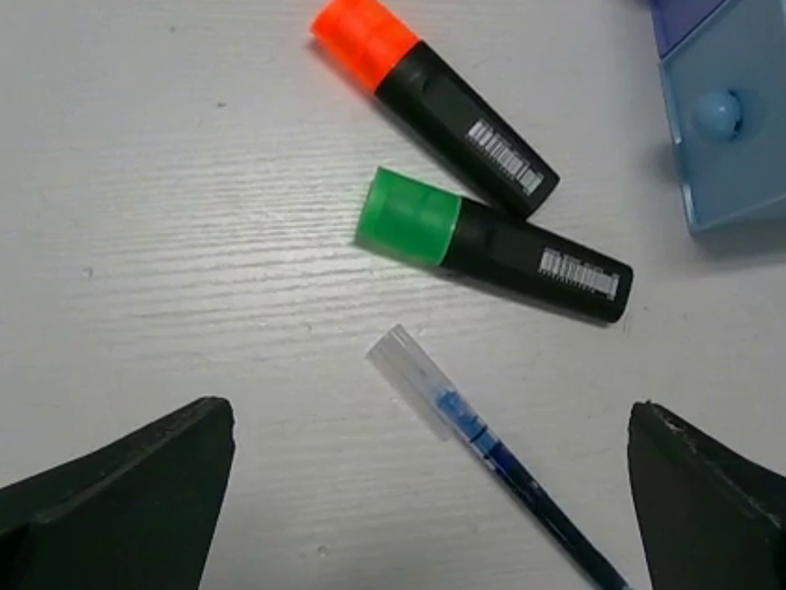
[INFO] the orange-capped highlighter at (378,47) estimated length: 0.10 m
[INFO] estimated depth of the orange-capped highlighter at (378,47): 0.26 m
